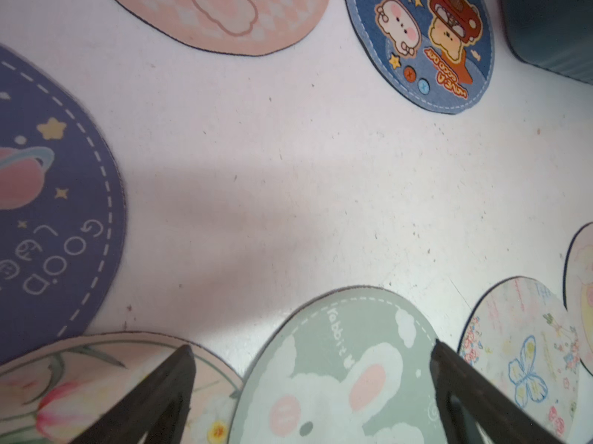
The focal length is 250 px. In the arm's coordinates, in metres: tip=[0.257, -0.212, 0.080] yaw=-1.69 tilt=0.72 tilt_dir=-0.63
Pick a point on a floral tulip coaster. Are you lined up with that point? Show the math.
Floral tulip coaster: at (38, 400)
Where the gripper would land, going straight down: (267, 318)
Offset right in the picture ≈ -0.107 m
Offset up in the picture ≈ -0.025 m
Picture right, in the arm's axes = (cos(yaw), sin(yaw)) = (cos(-1.69), sin(-1.69)) = (-0.119, -0.993)
Picture up, in the arm's axes = (-sin(yaw), cos(yaw)) = (0.993, -0.119)
Move = offset right * picture right + offset up * picture up = -0.107 * (-0.119, -0.993) + (-0.025) * (0.993, -0.119) = (-0.012, 0.109) m
New position = tip + move = (0.257, -0.212) + (-0.012, 0.109) = (0.245, -0.103) m
Length of the move = sqrt((-0.012)^2 + 0.109^2) = 0.110 m
Lined up (within 0.02 m)? 0.110 >= 0.02, so no
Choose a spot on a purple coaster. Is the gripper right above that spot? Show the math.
Purple coaster: at (40, 205)
Where the gripper would land, going straight down: (267, 318)
Offset right in the picture ≈ -0.115 m
Offset up in the picture ≈ 0.060 m
Picture right, in the arm's axes = (cos(yaw), sin(yaw)) = (cos(-1.69), sin(-1.69)) = (-0.119, -0.993)
Picture up, in the arm's axes = (-sin(yaw), cos(yaw)) = (0.993, -0.119)
Move = offset right * picture right + offset up * picture up = -0.115 * (-0.119, -0.993) + 0.060 * (0.993, -0.119) = (0.073, 0.107) m
New position = tip + move = (0.257, -0.212) + (0.073, 0.107) = (0.330, -0.105) m
Length of the move = sqrt(0.073^2 + 0.107^2) = 0.130 m
Lined up (within 0.02 m)? 0.130 >= 0.02, so no
